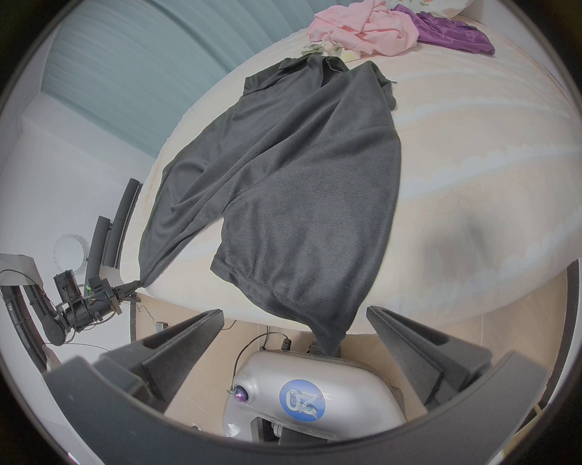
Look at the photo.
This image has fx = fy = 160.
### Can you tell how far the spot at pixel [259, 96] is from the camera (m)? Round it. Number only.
0.25

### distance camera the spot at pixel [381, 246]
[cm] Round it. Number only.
9

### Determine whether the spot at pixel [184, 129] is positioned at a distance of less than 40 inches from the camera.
yes

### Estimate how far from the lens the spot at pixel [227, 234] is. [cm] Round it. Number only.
15

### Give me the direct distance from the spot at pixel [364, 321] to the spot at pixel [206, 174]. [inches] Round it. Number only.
11

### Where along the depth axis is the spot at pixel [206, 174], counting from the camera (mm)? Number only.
223

